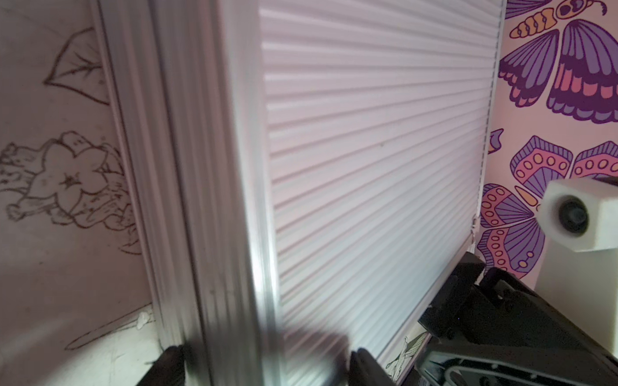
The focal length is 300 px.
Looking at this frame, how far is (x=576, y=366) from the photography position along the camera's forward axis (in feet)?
0.529

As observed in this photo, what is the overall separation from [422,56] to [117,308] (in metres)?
0.129

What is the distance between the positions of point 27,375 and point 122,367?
0.093 ft

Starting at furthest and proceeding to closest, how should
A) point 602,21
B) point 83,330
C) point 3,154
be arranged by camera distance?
point 602,21 → point 83,330 → point 3,154

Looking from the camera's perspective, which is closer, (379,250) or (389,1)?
(389,1)

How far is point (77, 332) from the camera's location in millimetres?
85

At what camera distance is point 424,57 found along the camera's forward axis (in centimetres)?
10.3

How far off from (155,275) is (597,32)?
62.7 centimetres

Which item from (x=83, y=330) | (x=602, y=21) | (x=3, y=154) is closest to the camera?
(x=3, y=154)

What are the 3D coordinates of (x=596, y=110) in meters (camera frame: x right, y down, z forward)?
(0.406, -0.111, 0.486)

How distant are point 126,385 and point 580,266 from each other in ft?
0.798

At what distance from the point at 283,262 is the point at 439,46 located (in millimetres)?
93

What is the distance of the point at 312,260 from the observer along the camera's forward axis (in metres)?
0.077

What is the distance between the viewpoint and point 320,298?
8.3 centimetres

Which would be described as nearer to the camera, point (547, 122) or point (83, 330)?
point (83, 330)

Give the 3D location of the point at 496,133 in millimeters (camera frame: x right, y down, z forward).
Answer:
(317, -96, 559)

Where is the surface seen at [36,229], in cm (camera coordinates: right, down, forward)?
(-7.7, 1.0, 7.4)

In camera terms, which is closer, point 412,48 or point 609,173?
point 412,48

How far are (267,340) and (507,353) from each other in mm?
148

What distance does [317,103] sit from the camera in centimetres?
6.4

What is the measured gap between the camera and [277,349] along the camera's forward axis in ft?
0.232

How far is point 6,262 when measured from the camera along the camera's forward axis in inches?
2.74

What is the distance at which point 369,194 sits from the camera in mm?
88
